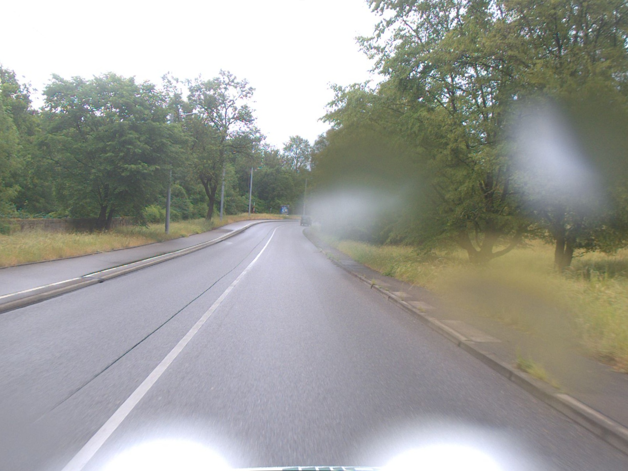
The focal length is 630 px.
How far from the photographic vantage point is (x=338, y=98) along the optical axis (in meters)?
27.0

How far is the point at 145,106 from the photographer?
134ft

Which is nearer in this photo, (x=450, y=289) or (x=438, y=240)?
(x=450, y=289)

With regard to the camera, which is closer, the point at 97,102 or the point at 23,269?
the point at 23,269

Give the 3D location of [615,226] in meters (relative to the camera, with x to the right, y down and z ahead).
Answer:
(9.68, -0.28, 20.60)

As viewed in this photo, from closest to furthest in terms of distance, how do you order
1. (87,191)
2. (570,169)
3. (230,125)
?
1. (570,169)
2. (87,191)
3. (230,125)

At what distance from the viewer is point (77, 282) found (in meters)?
15.8

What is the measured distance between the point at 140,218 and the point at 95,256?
20.8 meters

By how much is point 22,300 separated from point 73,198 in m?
27.5

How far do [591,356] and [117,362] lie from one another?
5.70 metres

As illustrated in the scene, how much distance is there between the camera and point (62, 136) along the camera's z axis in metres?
39.0

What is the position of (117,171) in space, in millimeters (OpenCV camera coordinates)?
(-12009, -3728, 38365)

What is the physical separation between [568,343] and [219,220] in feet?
231

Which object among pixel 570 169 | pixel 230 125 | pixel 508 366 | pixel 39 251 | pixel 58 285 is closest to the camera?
pixel 508 366

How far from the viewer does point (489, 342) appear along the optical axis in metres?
8.68

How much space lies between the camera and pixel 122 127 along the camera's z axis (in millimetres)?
36889

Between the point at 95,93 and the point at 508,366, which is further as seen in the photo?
the point at 95,93

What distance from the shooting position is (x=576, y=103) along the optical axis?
18.4m

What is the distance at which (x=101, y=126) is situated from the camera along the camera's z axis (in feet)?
126

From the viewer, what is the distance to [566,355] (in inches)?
309

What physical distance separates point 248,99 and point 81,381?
67.5m

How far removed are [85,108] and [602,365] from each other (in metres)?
39.2

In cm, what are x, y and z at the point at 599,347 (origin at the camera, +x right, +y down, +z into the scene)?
(358, 134, 804)
